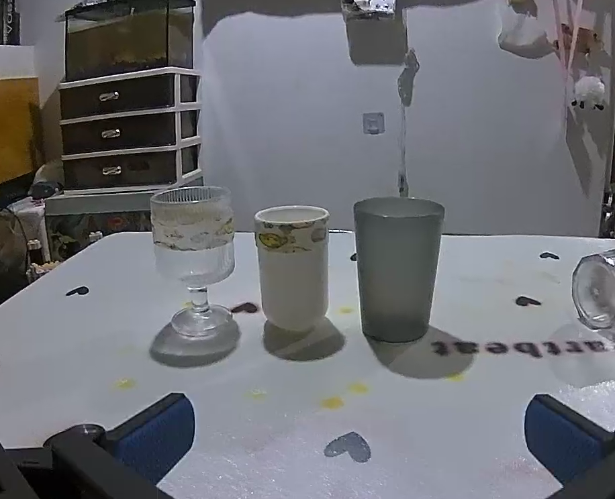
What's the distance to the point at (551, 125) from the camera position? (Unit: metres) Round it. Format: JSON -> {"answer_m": 1.17}
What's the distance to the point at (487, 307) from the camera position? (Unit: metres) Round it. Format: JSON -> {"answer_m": 0.47}
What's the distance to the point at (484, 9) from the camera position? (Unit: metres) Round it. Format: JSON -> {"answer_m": 1.11}
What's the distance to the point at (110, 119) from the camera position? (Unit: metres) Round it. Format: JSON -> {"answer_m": 1.10}
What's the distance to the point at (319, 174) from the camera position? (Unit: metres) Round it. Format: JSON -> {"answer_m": 1.31}
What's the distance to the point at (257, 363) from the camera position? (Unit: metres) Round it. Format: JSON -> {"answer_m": 0.38}
